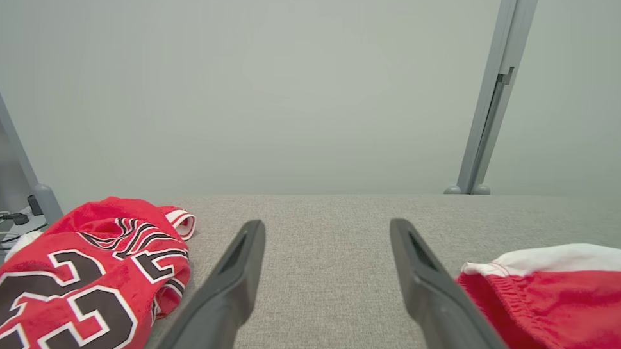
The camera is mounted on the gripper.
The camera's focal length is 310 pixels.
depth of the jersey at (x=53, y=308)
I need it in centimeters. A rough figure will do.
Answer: 18 cm
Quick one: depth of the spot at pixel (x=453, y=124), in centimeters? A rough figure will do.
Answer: 66 cm
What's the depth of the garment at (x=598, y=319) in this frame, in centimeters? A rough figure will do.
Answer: 16 cm
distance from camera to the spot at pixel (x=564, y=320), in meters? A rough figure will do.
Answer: 0.17 m
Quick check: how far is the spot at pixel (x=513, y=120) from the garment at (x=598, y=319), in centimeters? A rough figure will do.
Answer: 59 cm
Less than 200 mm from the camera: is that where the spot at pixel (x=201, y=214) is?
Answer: no
